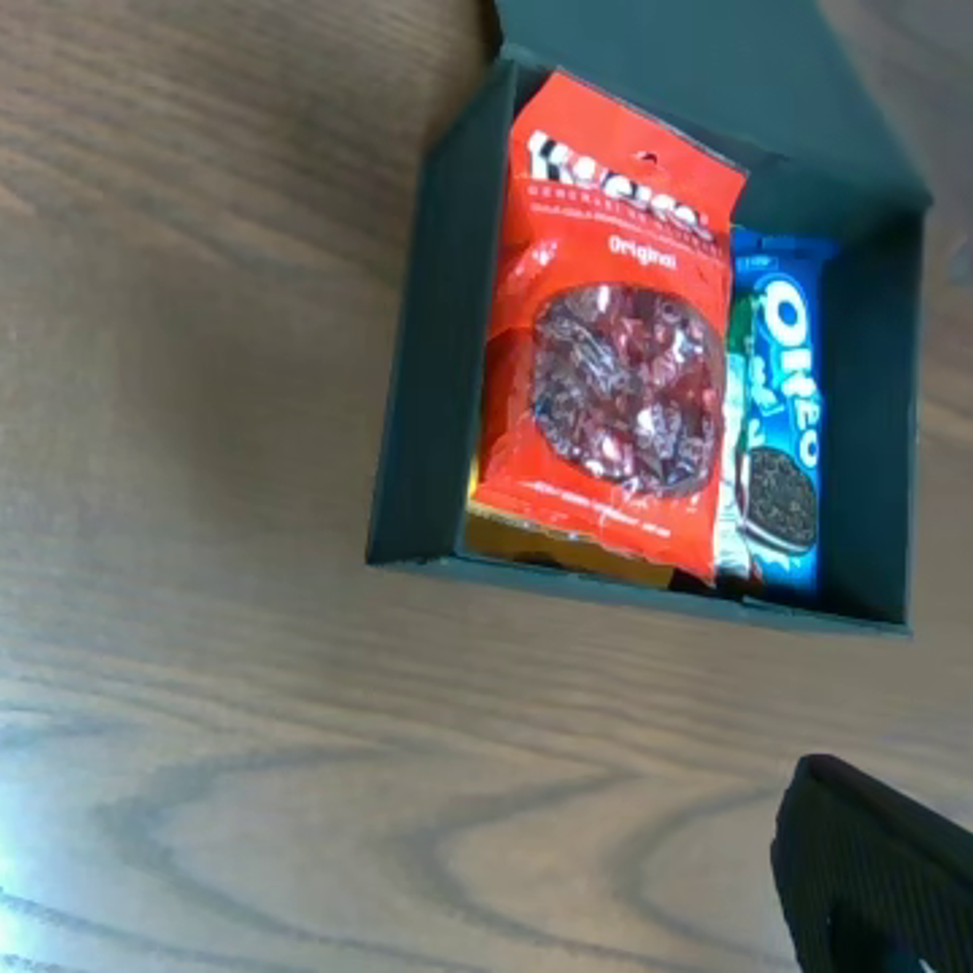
Is the fingertip distance to the blue packet shorter than 870 millimetres? (Y/N)
Y
